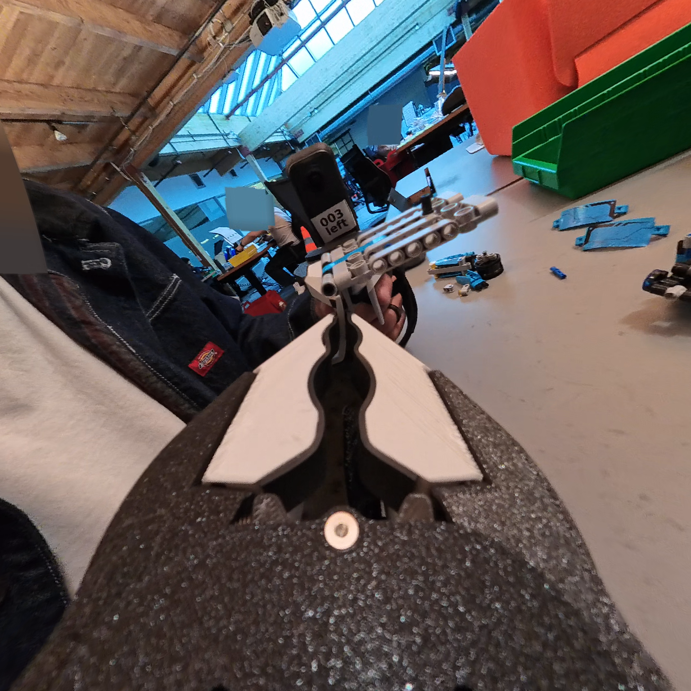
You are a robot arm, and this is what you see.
* **distance from camera to the spot at [213, 0]:** 371 cm.
* **the spot at [180, 43]–the spot at [646, 537] distance:** 590 cm.
* **the spot at [344, 161] to the spot at [491, 9] straight line:** 435 cm.
